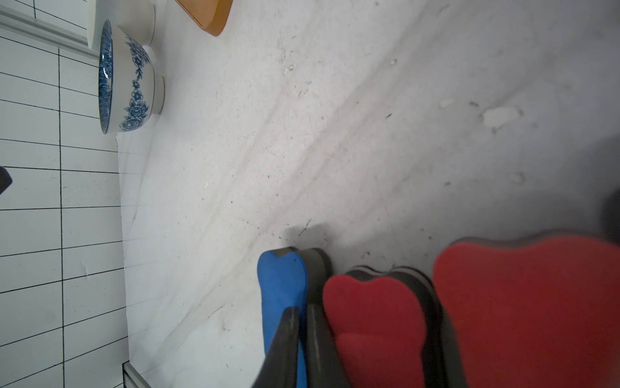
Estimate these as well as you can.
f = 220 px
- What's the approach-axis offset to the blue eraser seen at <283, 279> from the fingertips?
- About 0.7 cm along the axis.
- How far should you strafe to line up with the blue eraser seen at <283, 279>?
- That's 0.9 cm to the left.
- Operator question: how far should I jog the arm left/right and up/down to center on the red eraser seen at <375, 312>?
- Shift 2.4 cm to the right and 2.3 cm up.
